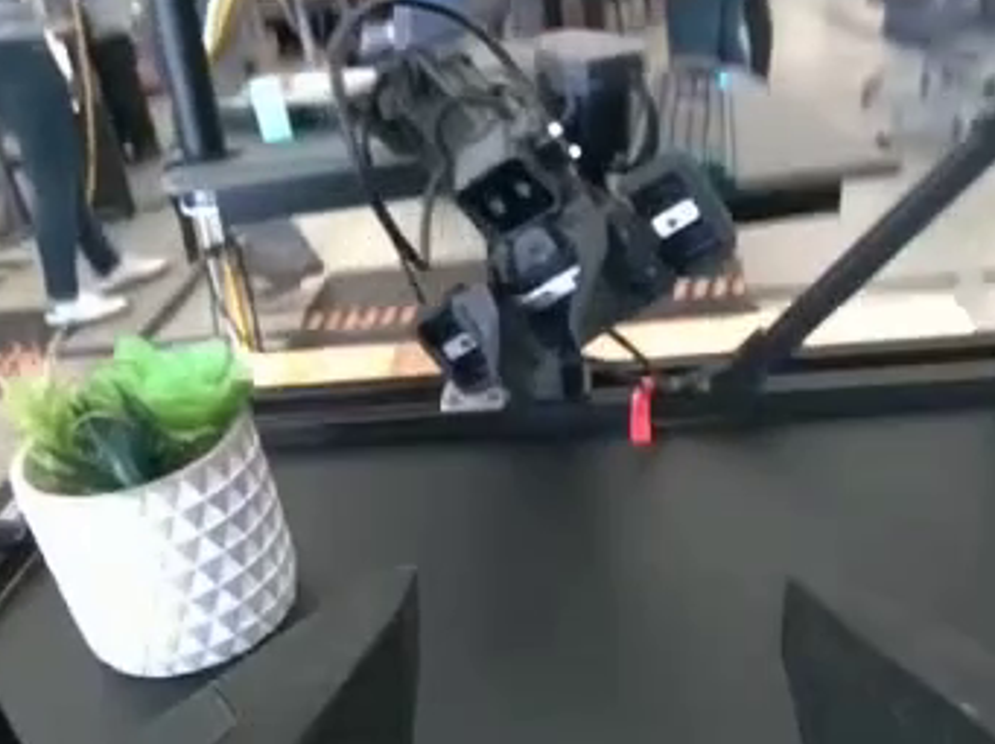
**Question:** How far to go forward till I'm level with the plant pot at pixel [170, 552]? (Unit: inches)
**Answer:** 14

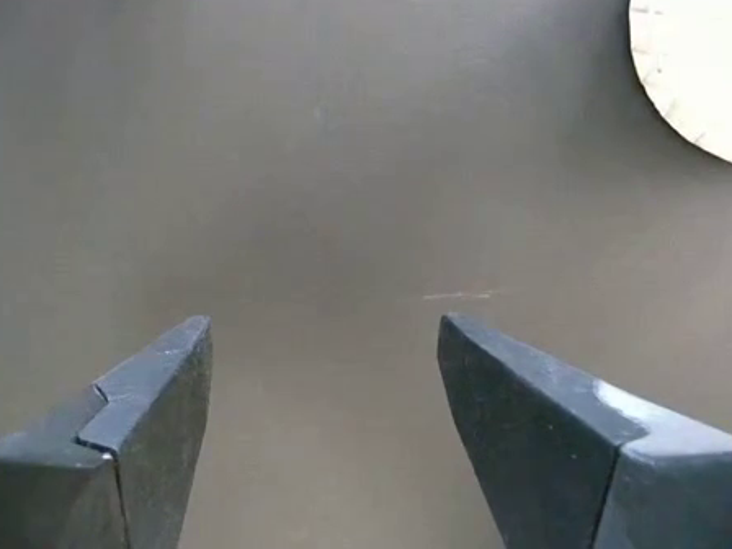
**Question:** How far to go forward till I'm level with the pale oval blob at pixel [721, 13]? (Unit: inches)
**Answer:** 5

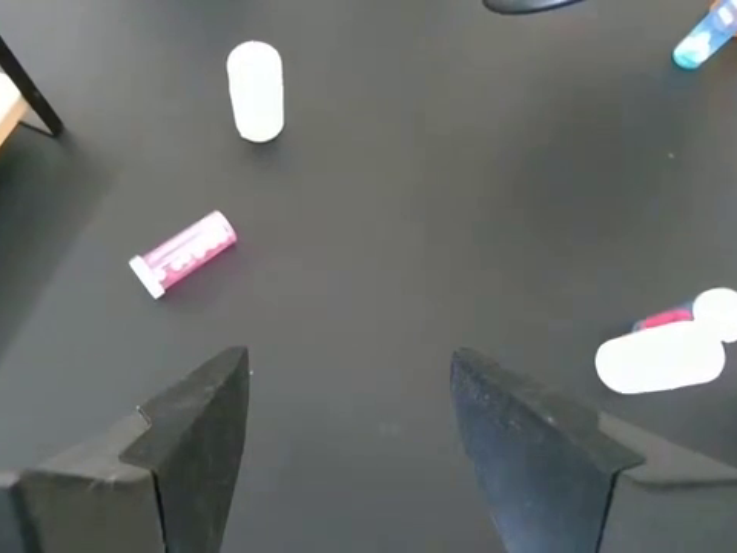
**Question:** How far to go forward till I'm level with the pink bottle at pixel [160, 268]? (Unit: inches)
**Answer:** 7

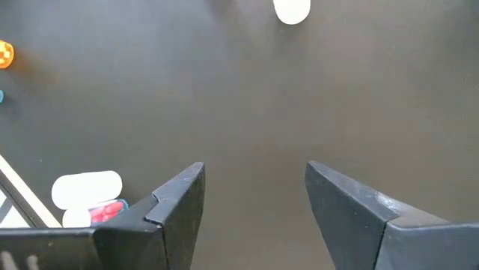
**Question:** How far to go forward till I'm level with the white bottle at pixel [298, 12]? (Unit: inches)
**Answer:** 6

